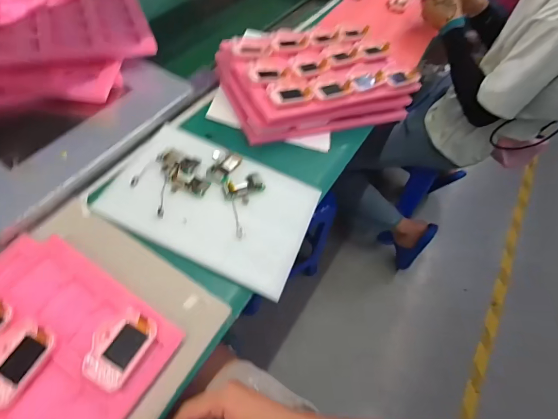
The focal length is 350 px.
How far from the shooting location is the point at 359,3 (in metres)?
1.098

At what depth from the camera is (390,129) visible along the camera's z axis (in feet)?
3.600

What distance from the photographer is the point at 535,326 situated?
1301 mm

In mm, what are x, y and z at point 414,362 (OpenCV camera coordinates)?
(461, 530, 1301)

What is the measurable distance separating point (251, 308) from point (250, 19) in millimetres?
812

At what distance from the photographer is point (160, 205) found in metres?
0.531

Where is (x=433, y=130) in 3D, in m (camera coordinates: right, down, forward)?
(0.439, -0.230, 1.074)

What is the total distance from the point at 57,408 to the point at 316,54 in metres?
0.726

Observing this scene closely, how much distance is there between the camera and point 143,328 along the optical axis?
16.40 inches

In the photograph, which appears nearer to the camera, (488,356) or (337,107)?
(337,107)

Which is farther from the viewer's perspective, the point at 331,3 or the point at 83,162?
the point at 331,3

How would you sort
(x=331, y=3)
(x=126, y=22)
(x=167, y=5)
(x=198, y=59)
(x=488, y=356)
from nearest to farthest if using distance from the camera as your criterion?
(x=126, y=22) < (x=198, y=59) < (x=167, y=5) < (x=331, y=3) < (x=488, y=356)

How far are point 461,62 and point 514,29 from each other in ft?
0.436

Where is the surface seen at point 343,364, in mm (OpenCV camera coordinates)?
(223, 561, 1330)

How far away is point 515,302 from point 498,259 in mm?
165

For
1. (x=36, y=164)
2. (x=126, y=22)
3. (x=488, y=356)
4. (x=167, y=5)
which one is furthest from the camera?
(x=488, y=356)

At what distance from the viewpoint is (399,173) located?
5.236 ft

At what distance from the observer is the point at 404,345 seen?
132.7 centimetres

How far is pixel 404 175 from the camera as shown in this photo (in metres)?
1.587

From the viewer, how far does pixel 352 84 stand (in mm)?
700

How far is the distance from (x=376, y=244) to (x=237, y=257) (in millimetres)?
1007

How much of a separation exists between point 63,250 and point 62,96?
0.883ft
